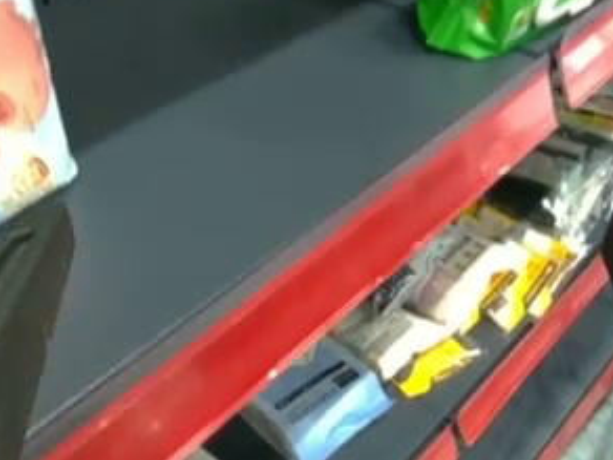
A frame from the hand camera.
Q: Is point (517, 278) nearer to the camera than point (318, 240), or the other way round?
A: point (318, 240)
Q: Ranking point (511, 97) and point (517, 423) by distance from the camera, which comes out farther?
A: point (517, 423)
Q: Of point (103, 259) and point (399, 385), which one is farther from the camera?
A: point (399, 385)
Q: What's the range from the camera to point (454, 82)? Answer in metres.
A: about 0.428 meters
